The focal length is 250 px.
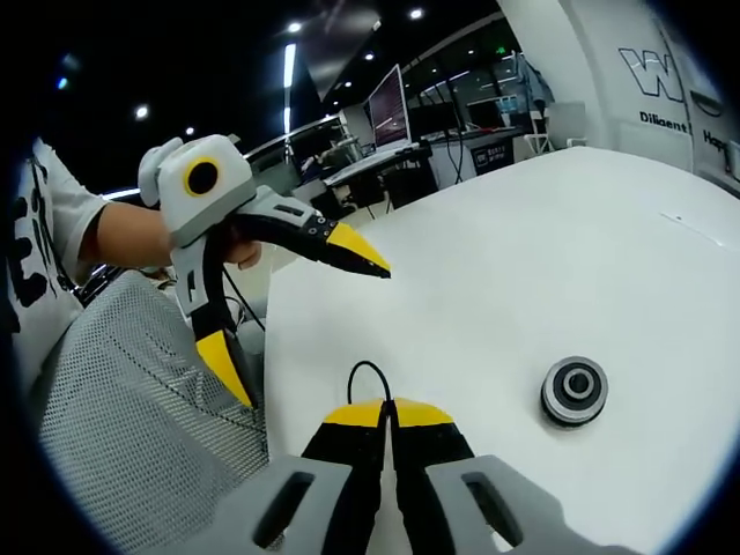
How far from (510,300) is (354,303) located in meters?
0.162

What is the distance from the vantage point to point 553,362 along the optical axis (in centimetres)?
12.7

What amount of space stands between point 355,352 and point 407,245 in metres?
0.187

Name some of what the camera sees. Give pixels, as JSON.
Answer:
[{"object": "thin black rubber ring", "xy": [367, 377]}]

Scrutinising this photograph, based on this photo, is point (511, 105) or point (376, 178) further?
point (376, 178)

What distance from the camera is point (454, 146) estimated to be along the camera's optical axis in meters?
1.698

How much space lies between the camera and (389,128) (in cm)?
64.1

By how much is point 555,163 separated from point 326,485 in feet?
2.459

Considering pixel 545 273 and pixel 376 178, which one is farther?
pixel 376 178

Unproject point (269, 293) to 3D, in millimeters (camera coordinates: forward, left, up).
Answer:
(384, 186, -13)

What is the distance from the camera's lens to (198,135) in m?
2.654

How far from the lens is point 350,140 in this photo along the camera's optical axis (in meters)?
3.410

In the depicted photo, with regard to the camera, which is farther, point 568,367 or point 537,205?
point 537,205

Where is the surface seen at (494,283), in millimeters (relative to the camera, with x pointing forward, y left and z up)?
(213, -106, 2)

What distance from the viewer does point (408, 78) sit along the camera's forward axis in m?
3.304

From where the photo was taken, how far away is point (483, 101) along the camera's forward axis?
2253mm

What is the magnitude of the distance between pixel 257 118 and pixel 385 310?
4.809 meters

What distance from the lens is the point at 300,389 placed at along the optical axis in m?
0.190
